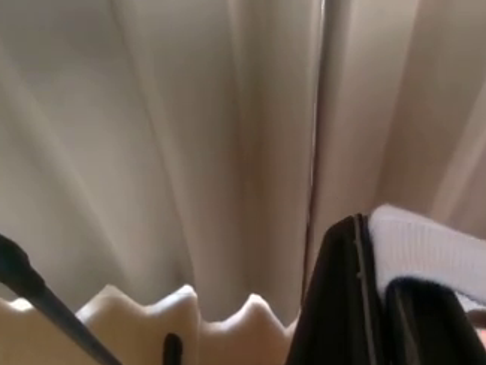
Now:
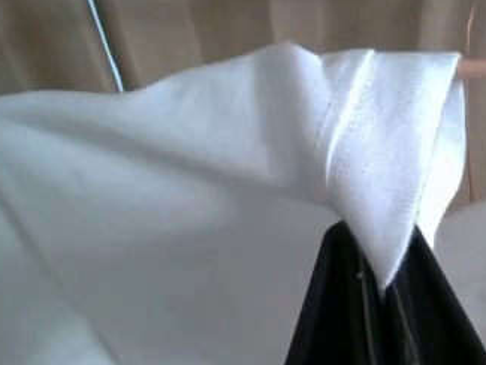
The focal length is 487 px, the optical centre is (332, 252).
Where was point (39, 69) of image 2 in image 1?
out of view
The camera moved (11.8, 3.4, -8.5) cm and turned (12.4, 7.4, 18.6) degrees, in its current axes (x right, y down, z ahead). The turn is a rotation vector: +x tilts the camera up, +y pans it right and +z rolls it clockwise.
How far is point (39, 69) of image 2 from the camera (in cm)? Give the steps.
Match in image 1: out of view, so can't triangulate
Depth: about 51.0 cm
